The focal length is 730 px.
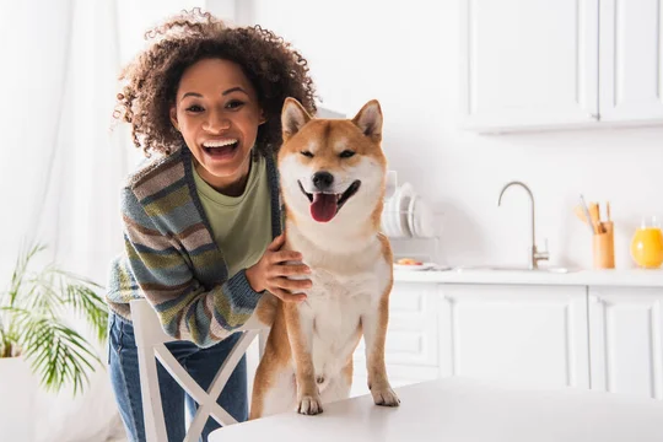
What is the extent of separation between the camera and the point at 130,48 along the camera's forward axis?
3672 millimetres

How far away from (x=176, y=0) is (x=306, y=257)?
296 cm

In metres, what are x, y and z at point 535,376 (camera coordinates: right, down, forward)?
(0.80, 0.61, 2.88)

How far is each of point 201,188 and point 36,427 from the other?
2.25 meters

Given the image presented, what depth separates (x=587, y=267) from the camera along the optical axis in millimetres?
3434

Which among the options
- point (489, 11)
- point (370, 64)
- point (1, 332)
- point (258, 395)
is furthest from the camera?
point (370, 64)

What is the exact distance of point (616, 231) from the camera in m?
3.40

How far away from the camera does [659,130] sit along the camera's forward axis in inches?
130

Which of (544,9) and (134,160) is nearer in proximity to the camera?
(544,9)

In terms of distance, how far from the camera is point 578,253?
346 centimetres

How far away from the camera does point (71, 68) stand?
3.34 meters

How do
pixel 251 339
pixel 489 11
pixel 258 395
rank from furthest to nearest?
1. pixel 489 11
2. pixel 251 339
3. pixel 258 395

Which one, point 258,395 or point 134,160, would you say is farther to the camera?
point 134,160

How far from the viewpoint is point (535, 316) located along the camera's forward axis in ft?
9.42

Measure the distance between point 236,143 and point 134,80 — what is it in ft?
1.07

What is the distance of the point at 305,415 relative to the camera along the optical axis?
1.06 meters

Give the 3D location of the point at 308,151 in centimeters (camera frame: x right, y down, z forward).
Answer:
(-3, -10, 101)

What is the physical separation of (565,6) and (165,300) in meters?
2.46

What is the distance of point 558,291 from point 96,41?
2.35 metres

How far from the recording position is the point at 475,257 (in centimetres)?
364

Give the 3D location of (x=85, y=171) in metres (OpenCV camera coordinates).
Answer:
(-1.16, -0.23, 3.43)

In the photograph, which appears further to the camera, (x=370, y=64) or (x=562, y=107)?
(x=370, y=64)

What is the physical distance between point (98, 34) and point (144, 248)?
243 cm
